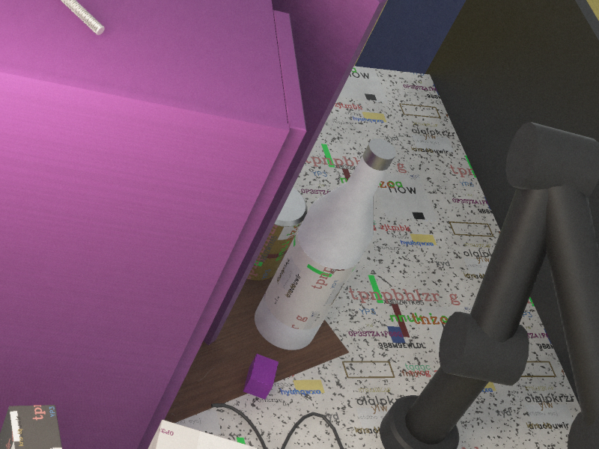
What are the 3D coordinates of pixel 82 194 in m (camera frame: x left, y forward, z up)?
(0.166, 0.952, 0.023)

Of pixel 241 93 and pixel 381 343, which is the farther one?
pixel 381 343

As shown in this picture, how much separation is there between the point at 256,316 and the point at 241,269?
0.495 ft

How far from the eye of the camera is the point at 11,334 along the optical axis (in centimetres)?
106.8

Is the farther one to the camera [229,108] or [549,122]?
[549,122]

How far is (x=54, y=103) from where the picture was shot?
2.891 ft

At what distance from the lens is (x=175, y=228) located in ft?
3.247

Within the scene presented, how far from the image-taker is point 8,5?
0.906 metres

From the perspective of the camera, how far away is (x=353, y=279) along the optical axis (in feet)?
5.190

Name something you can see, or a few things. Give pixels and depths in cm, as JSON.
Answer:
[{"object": "block", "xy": [260, 376], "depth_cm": 138.7}]

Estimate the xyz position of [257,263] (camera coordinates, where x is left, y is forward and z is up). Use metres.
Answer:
(0.051, 1.491, -0.047)

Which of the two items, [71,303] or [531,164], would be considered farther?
[531,164]

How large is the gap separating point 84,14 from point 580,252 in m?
0.573

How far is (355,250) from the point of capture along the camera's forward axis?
1.346m

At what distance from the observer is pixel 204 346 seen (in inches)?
56.00

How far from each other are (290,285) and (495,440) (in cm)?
31.9

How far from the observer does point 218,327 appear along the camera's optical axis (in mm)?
1402

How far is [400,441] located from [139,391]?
365 mm
